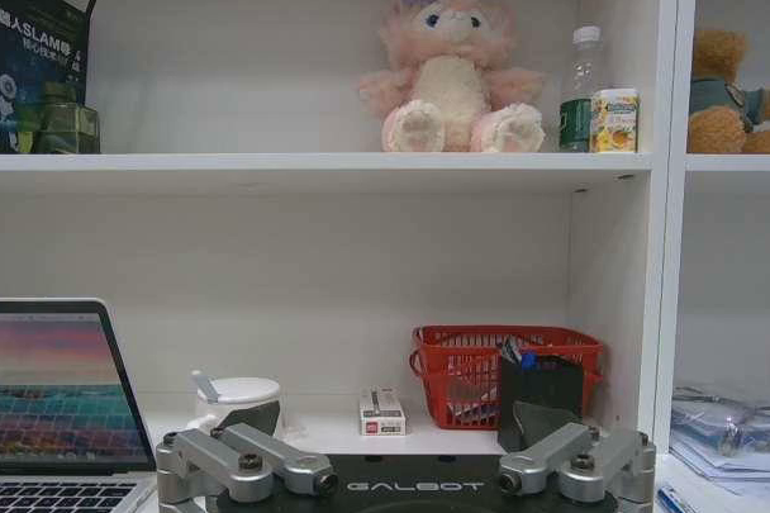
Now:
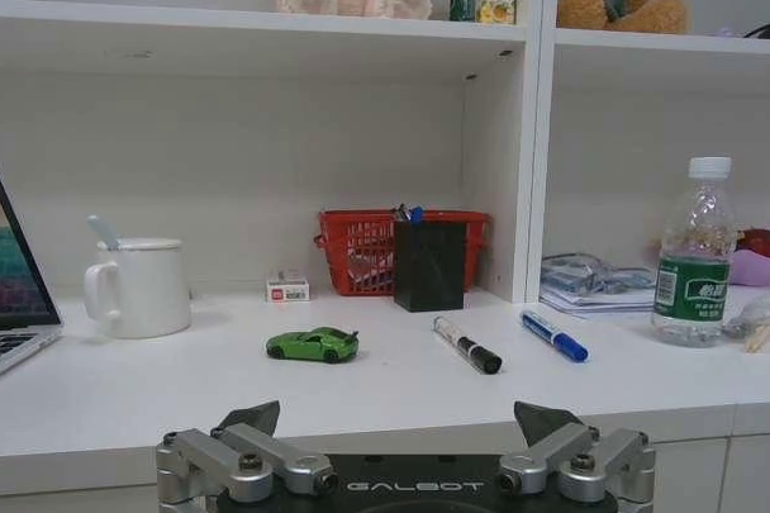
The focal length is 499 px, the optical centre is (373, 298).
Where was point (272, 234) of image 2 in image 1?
[366, 348]
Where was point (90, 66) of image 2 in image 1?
[203, 192]
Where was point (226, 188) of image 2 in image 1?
[322, 301]
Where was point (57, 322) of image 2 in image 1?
[154, 469]
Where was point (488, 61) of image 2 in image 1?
[604, 181]
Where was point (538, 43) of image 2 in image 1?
[666, 171]
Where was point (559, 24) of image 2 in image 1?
[689, 149]
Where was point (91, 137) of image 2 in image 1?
[199, 253]
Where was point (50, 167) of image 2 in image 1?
[161, 281]
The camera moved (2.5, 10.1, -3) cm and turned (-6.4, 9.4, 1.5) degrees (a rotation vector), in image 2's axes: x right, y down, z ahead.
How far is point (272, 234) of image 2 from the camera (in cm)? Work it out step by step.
In image 1: (366, 348)
Lens distortion: small
Without the rotation = (366, 348) rotated by (6.4, -9.4, -1.5) degrees = (284, 294)
Shift in y = 294 − 234 = 60 px
Pixels from centre = 294 − 298 = -4 px
Depth = (focal length × move down − pixels from centre × move ahead) ÷ shift = (499 × 10.1 − (-4) × (-3)) ÷ 60 = (5039.9 − 12) ÷ 60 = 5027.9 ÷ 60 = 83.8 cm
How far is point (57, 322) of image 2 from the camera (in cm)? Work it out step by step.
In image 1: (154, 469)
Lens distortion: small
Without the rotation = (154, 469) rotated by (6.4, -9.4, -1.5) degrees = (62, 428)
Shift in y = 428 − 322 = 106 px
Pixels from centre = 428 − 298 = 130 px
Depth = (focal length × move down − pixels from centre × move ahead) ÷ shift = (499 × 10.1 − 130 × (-3)) ÷ 106 = (5039.9 − (-390)) ÷ 106 = 5429.9 ÷ 106 = 51.2 cm
